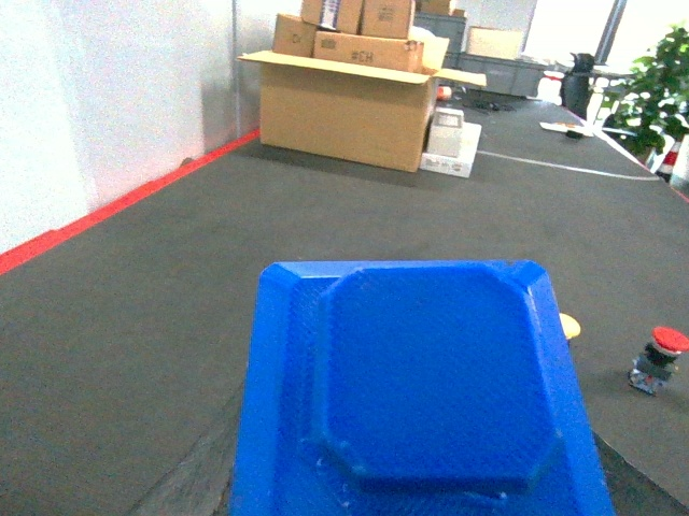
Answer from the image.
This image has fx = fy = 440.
### Which is the more faraway one, the spot at pixel column 451, row 113 or the smooth blue plastic bin seen at column 420, row 388?
The spot at pixel column 451, row 113.

### From where the camera stands, is the spot at pixel column 394, row 350 or the spot at pixel column 152, row 388 closer?
The spot at pixel column 394, row 350.

### What depth does the camera see the spot at pixel column 308, row 243 at?
79 centimetres.

### Which is farther away in this picture, the spot at pixel column 215, row 49 or the spot at pixel column 608, row 273?
The spot at pixel column 215, row 49.

